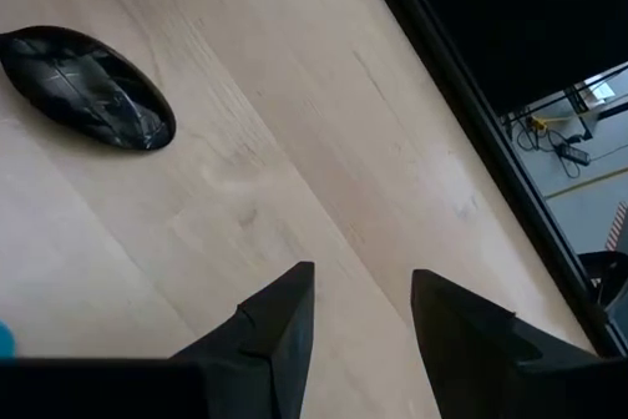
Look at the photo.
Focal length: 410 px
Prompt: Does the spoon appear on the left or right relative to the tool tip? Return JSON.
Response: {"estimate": "left"}

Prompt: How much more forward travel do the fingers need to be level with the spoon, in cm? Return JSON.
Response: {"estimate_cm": 6.5}

